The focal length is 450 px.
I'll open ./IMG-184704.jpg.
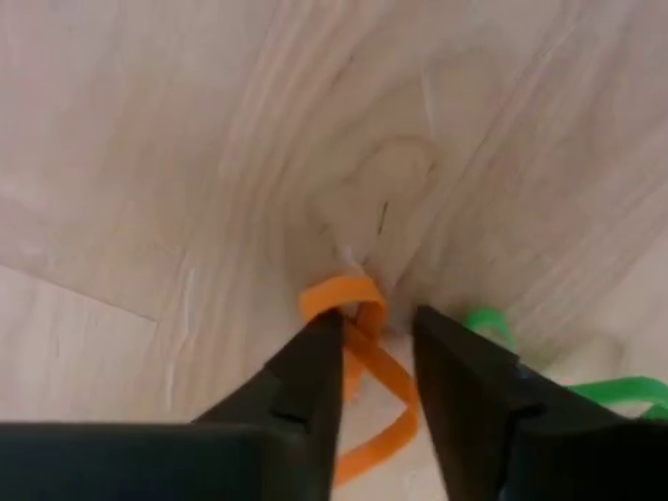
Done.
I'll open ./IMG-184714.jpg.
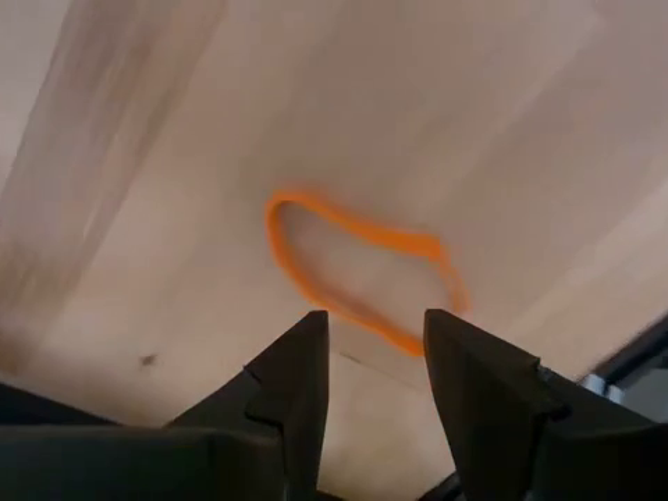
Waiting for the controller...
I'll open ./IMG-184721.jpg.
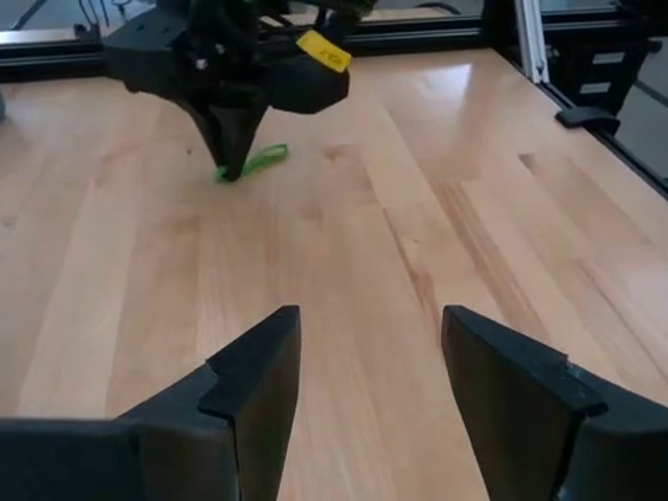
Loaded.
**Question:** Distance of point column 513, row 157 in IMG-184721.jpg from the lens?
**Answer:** 410 mm

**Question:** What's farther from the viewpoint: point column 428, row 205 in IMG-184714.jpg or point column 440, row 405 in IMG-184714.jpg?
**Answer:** Point column 428, row 205 in IMG-184714.jpg

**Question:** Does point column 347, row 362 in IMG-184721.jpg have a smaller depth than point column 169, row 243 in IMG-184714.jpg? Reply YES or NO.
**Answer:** NO

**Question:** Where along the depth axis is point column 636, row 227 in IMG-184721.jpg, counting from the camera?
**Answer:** 342 mm

